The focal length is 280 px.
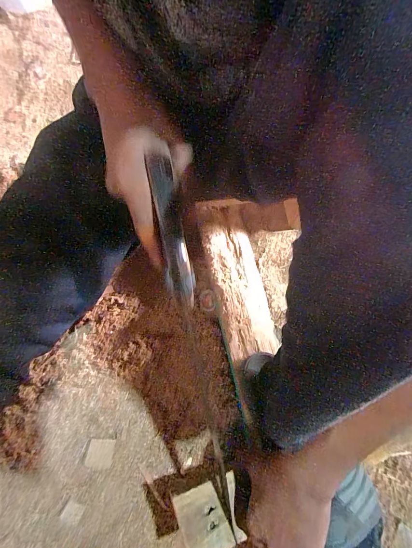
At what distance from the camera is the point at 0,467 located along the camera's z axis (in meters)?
0.43

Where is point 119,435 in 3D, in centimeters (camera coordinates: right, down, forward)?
(-13.7, 25.8, 44.9)

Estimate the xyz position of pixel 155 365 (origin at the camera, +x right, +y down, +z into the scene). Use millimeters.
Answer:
(-89, 162, 496)

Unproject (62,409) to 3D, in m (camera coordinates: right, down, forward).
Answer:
(-0.235, 0.223, 0.462)

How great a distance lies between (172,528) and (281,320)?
34.7 centimetres

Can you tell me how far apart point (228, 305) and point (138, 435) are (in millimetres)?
255

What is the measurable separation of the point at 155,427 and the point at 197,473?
9.2 centimetres

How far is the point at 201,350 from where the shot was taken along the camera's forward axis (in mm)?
490

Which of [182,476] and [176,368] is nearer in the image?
[182,476]

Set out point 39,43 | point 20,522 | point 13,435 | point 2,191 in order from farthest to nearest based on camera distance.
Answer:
point 39,43
point 2,191
point 13,435
point 20,522

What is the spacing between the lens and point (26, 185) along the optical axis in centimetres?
36.2

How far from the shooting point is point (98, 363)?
0.49m

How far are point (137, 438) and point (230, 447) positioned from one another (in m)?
0.15

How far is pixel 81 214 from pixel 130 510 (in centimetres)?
44.0

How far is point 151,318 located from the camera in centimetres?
52.2

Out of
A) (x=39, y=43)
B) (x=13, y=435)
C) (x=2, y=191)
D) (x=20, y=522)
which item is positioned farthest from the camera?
(x=39, y=43)

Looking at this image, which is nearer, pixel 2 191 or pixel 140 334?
pixel 140 334

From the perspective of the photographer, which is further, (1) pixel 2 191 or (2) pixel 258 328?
(1) pixel 2 191

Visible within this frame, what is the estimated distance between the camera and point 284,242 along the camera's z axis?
580 mm

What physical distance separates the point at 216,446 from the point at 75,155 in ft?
1.54

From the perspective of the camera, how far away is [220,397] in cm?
45.2

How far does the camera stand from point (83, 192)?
409 millimetres

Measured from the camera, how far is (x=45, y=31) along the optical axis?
840 millimetres
